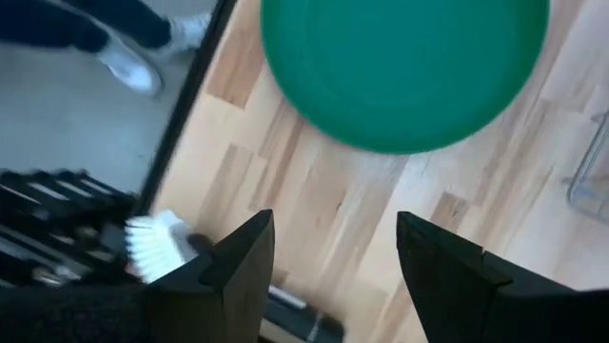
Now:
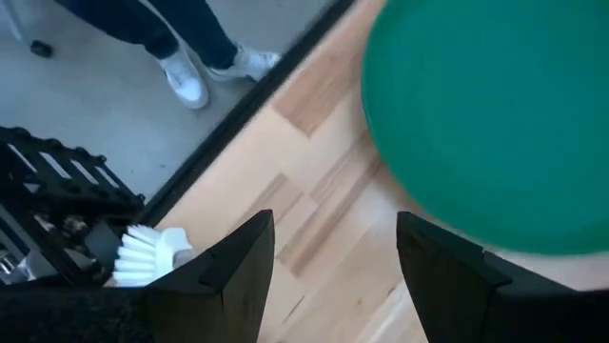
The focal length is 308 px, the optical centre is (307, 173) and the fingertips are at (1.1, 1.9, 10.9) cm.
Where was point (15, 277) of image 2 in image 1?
[62, 281]
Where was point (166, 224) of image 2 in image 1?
[156, 208]
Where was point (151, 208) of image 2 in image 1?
[141, 199]
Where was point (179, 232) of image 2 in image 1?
[168, 213]
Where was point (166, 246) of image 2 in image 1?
[161, 226]
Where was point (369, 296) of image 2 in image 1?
[324, 215]
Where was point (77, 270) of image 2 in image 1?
[105, 263]
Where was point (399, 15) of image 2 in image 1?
out of view
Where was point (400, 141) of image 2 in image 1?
[313, 95]
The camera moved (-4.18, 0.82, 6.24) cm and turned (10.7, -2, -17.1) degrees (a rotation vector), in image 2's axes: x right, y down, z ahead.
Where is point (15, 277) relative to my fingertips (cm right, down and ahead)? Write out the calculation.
In image 1: (62, 281)
Lens distortion: small, but the shift is too small to rely on once the turn is undone
Depth by eye ≈ 22.9 cm
Right of the camera ≈ -22.0 cm
Down from the camera ≈ 7.8 cm
Offset = (right, down, depth) - fingertips = (-22.0, 7.8, 22.9) - (1.1, 1.9, 10.9) = (-23.1, 5.9, 12.0) cm
Between the fingers? no
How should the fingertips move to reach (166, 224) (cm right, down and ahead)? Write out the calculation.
In image 1: (156, 208)
Lens distortion: small
Corrected for the turn = (156, 208) rotated by (-10.7, 2, 17.1) degrees = (153, 220)
Parallax in x = 153 - 166 = -13 px
Pixels from centre = 153 - 307 = -154 px
Depth = (focal length · move right - pixels from centre · move ahead) / parallax = (308 · (-4.18) - (-154) · 6.24) / (-13) = (-1287.44 - (-960.96)) / (-13) = -326.48 / (-13) = 25.1 cm
Right of the camera = (x - centre x) · depth / focal length = (166 - 307) · 25.1 / 308 = -11.5 cm
Down from the camera = (y - centre y) · depth / focal length = (224 - 173) · 25.1 / 308 = 4.2 cm
Offset = (right, down, depth) - fingertips = (-11.5, 4.2, 25.1) - (1.1, 1.9, 10.9) = (-12.6, 2.3, 14.2) cm
Between the fingers? no
